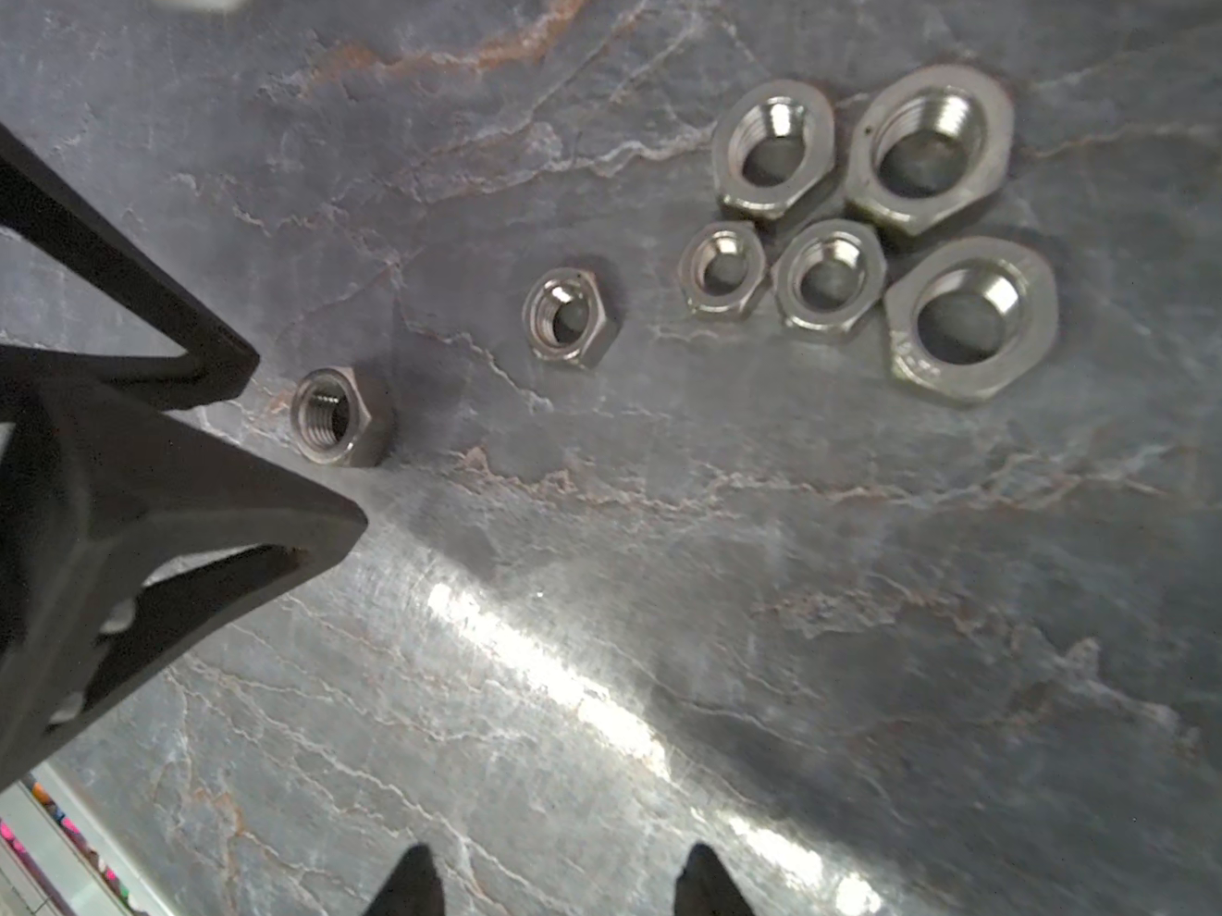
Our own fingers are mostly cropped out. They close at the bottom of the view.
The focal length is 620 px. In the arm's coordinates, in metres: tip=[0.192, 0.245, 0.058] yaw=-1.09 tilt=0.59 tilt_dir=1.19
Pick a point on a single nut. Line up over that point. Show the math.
Single nut: at (570, 317)
Spot straight below the gripper: (639, 771)
Gap right in the picture ~ -0.016 m
Gap up in the picture ~ 0.094 m
Picture right, in the arm's axes = (cos(yaw), sin(yaw)) = (cos(-1.09), sin(-1.09)) = (0.462, -0.887)
Picture up, in the arm's axes = (-sin(yaw), cos(yaw)) = (0.887, 0.462)
Move = gap right * picture right + gap up * picture up = -0.016 * (0.462, -0.887) + 0.094 * (0.887, 0.462) = (0.076, 0.058) m
New position = tip + move = (0.192, 0.245) + (0.076, 0.058) = (0.268, 0.303) m
Length of the move = sqrt(0.076**2 + 0.058**2) = 0.096 m
Already lined up (within 0.02 m)? 0.096 >= 0.02, so no
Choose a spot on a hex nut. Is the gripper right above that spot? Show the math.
Hex nut: at (340, 416)
Spot straight below the gripper: (639, 771)
Gap right in the picture ~ -0.081 m
Gap up in the picture ~ 0.076 m
Picture right, in the arm's axes = (cos(yaw), sin(yaw)) = (cos(-1.09), sin(-1.09)) = (0.462, -0.887)
Picture up, in the arm's axes = (-sin(yaw), cos(yaw)) = (0.887, 0.462)
Move = gap right * picture right + gap up * picture up = -0.081 * (0.462, -0.887) + 0.076 * (0.887, 0.462) = (0.030, 0.107) m
New position = tip + move = (0.192, 0.245) + (0.030, 0.107) = (0.222, 0.352) m
Length of the move = sqrt(0.030**2 + 0.107**2) = 0.111 m
Lined up (within 0.02 m)? 0.111 >= 0.02, so no
